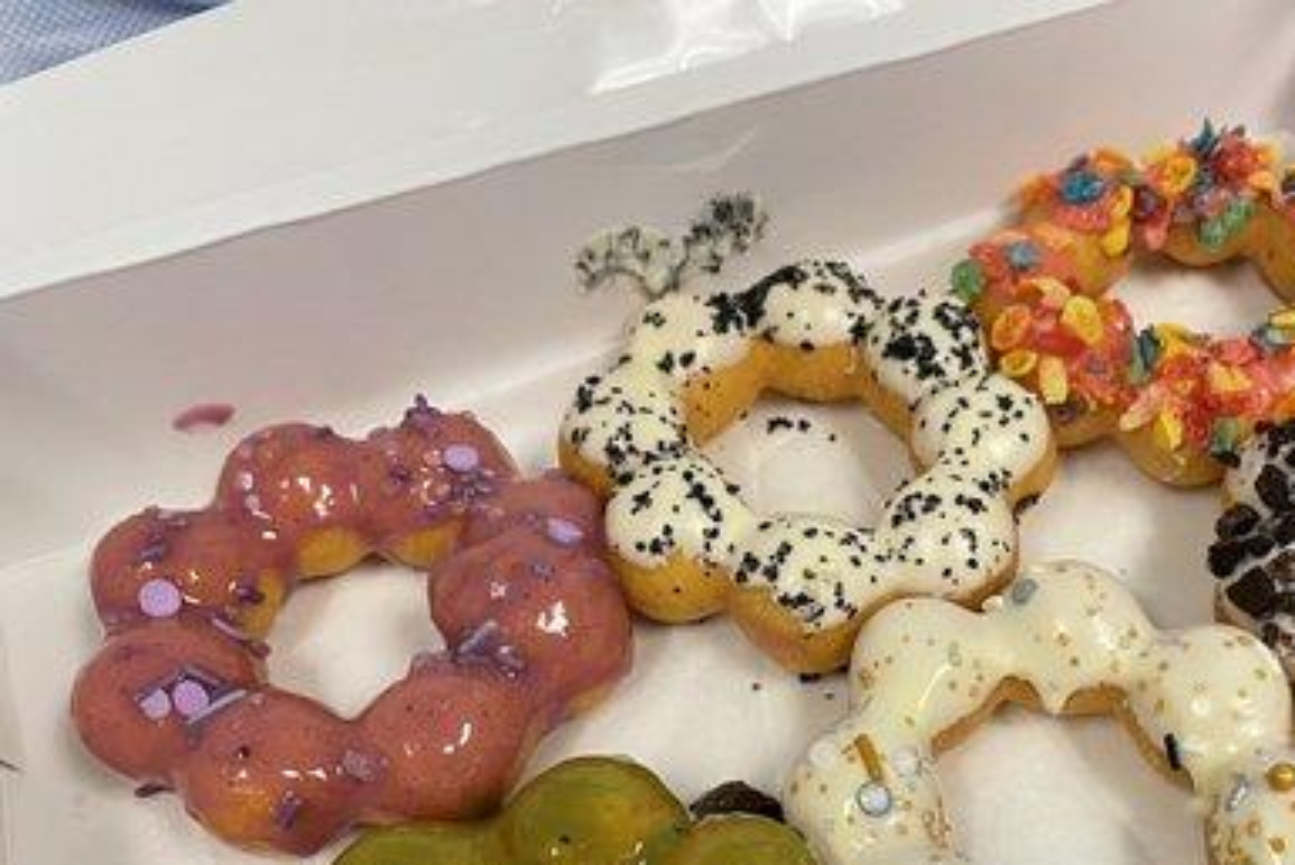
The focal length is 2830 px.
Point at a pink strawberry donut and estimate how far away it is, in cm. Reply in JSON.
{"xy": [324, 526], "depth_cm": 47.8}
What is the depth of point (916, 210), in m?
0.53
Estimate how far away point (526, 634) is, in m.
0.46
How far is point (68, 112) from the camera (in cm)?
50.1
